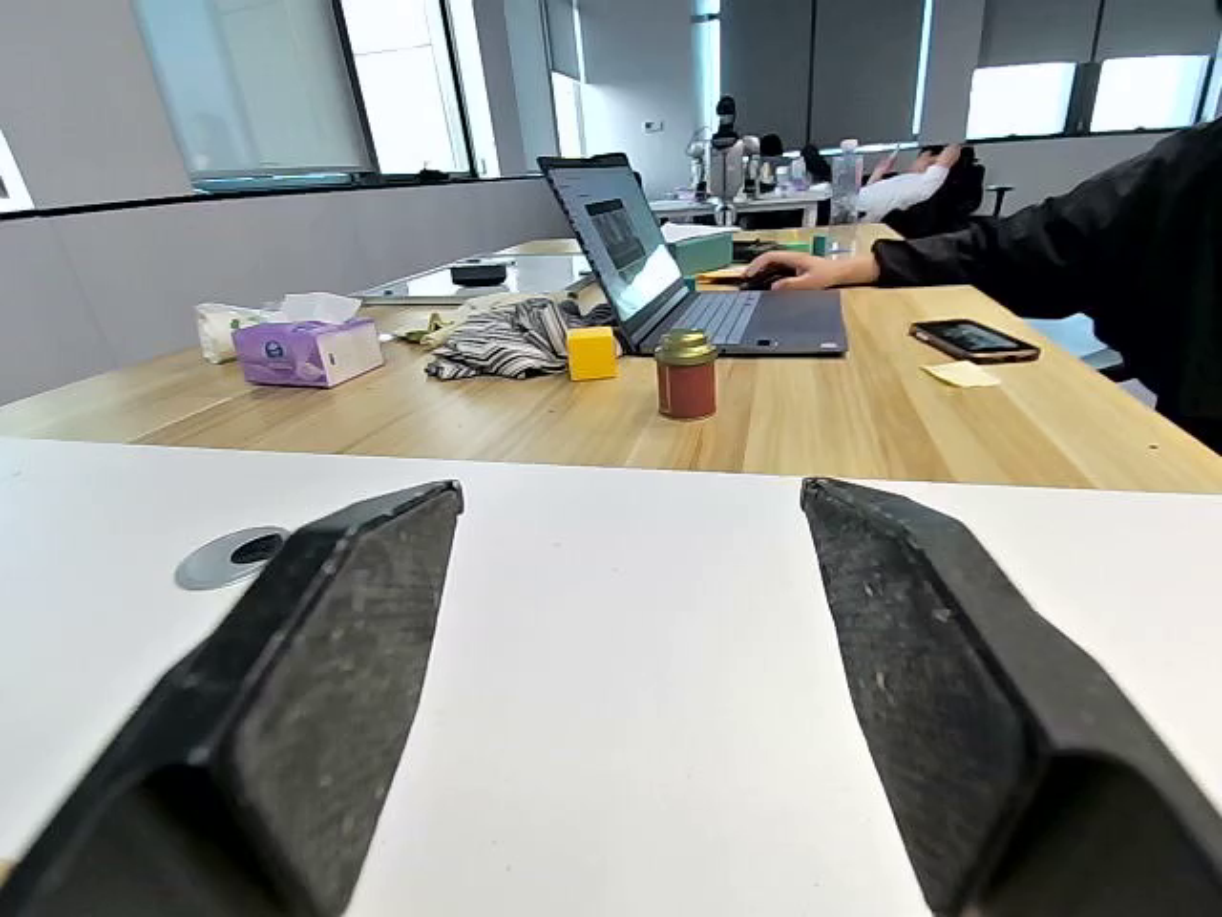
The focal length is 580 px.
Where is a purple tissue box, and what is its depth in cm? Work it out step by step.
Location: (316, 354)
Edge pixels: (306, 321), (310, 386)
Apparent size = √((310 - 306)² + (386 - 321)²) = 65 px
True size ≈ 7.2 cm
Depth = focal length × true size / apparent size = 580 × 7.2 / 65 = 64.2 cm
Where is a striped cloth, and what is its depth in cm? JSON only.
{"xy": [516, 342], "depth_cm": 67.5}
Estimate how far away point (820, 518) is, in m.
0.096
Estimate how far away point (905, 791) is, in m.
0.069
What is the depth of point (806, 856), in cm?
17.8
